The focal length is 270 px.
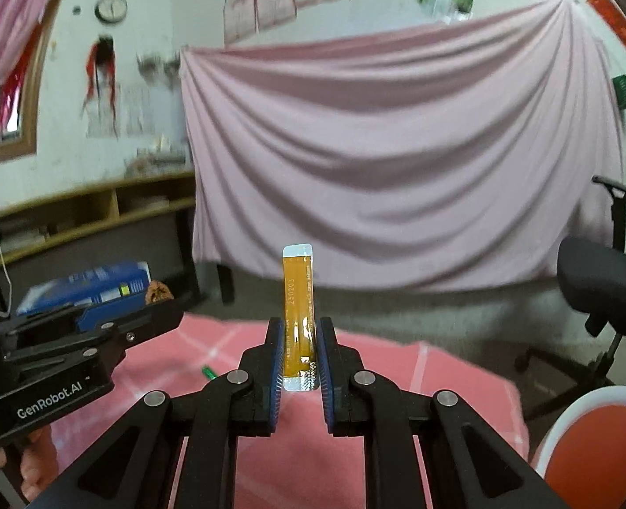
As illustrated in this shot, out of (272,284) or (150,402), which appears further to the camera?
(272,284)

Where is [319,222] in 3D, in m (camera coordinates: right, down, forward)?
(0.025, -0.118, 0.985)

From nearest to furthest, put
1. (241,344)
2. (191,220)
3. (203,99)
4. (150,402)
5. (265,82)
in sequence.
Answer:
1. (150,402)
2. (241,344)
3. (265,82)
4. (203,99)
5. (191,220)

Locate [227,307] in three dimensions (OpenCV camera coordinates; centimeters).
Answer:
(-45.5, 28.3, 138.4)

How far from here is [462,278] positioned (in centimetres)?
84.8

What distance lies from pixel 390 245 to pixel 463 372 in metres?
0.716

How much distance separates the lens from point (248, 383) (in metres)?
0.072

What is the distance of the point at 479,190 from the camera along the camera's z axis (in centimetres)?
75.1

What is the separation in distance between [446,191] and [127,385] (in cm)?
92.3

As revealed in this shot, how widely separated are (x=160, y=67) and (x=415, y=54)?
1295 mm

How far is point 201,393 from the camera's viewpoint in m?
0.066

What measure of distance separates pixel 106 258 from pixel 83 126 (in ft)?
2.067

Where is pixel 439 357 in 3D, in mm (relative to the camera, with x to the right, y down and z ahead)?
(131, 105, 242)

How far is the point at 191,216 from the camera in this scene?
53.12 inches

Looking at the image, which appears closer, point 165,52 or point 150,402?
point 150,402

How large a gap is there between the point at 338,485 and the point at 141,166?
4.031ft

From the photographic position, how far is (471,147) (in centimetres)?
71.6

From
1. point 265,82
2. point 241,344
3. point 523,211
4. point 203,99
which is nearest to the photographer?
point 241,344

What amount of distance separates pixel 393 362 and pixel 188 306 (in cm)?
138.9

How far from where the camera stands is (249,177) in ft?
3.433

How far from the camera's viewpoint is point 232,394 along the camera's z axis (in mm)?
67

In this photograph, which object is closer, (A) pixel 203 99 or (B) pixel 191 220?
(A) pixel 203 99

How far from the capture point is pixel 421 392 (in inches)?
7.97
